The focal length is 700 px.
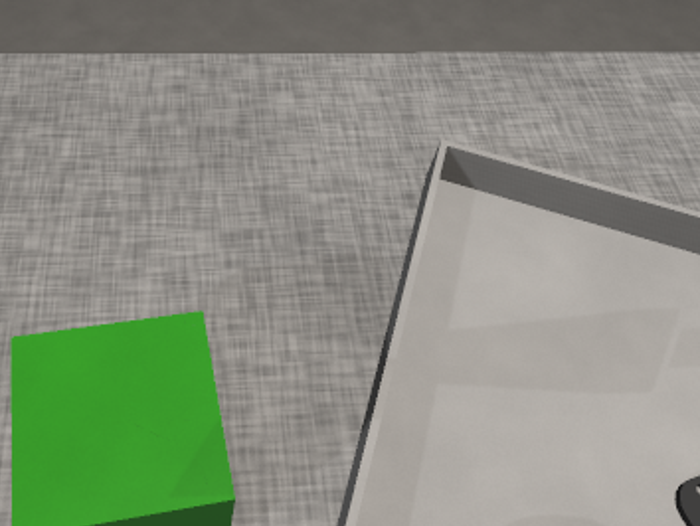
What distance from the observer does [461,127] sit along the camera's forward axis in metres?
0.329

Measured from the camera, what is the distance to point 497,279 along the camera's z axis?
28.2 cm

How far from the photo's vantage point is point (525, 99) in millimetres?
346

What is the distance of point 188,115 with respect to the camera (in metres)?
0.305

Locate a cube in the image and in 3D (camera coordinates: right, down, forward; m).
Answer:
[117, 443], at (-0.059, 0.046, 0.171)

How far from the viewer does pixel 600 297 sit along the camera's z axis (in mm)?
286

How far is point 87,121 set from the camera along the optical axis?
29.3cm

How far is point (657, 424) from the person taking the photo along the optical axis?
261 mm

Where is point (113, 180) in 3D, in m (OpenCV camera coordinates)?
(-0.098, -0.034, 0.278)

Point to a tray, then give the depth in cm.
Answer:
(588, 451), 25.0 cm

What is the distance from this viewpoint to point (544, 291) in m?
0.283
